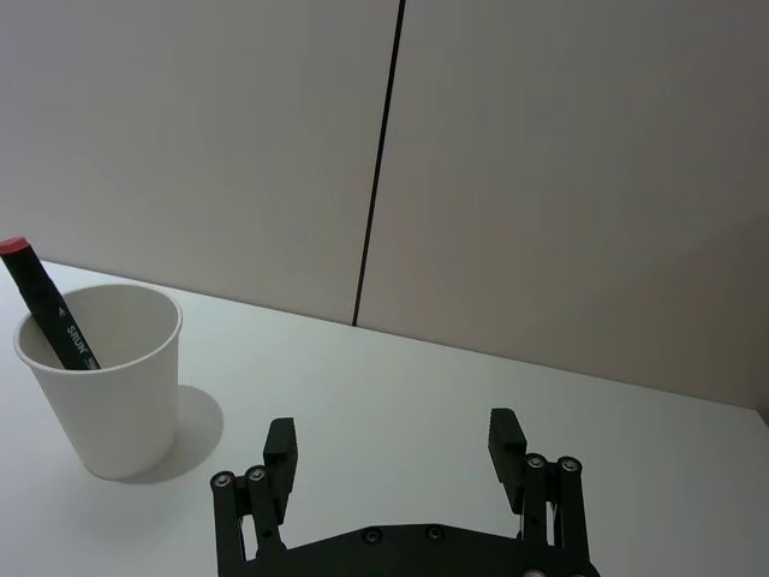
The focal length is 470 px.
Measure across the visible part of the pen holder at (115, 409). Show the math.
Real size: about 12.6 cm
Edge pixels: (75, 291), (168, 448)
Apparent size = sqrt((168 - 75)^2 + (448 - 291)^2) = 182 px
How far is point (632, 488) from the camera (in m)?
0.395
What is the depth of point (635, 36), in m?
0.325
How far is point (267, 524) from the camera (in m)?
0.137
